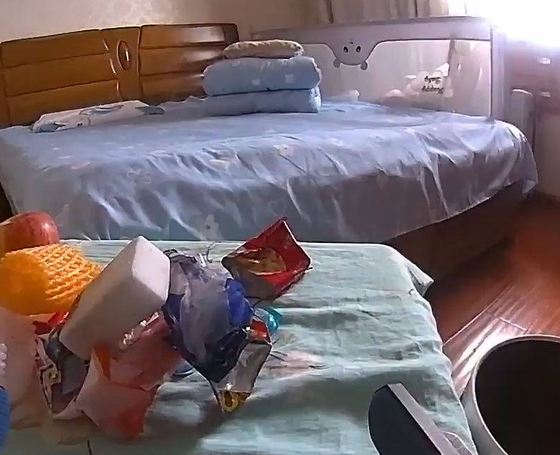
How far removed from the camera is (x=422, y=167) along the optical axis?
41.78 inches

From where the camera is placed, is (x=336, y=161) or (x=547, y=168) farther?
(x=547, y=168)

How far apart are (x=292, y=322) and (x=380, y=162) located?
0.675 meters

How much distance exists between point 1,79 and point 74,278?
234.2cm

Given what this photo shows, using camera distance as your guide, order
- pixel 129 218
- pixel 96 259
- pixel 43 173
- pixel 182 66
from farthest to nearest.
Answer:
pixel 182 66, pixel 43 173, pixel 129 218, pixel 96 259

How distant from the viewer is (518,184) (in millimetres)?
1572

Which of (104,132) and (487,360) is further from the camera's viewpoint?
(104,132)

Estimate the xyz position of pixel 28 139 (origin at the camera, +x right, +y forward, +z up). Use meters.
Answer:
(-0.993, 1.511, 0.378)

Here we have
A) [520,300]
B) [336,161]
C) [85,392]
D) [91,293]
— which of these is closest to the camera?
[85,392]

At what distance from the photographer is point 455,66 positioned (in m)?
1.809

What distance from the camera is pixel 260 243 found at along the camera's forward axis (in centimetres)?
42.7

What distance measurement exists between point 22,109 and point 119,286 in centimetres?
238.2

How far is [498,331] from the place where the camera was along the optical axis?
116.1cm

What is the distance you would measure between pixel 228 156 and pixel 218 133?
1.650 ft

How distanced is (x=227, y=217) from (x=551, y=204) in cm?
231.1

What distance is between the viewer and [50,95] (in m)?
2.166

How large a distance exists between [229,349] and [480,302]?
4.198ft

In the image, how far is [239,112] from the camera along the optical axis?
1.878m

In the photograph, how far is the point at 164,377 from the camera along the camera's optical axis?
0.257 meters

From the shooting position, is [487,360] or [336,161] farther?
[336,161]

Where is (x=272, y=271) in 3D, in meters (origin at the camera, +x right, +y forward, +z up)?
(-0.007, 0.401, -0.040)

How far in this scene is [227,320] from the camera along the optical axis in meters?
0.250

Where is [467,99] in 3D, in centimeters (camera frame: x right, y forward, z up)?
(88.4, 180.4, 58.5)
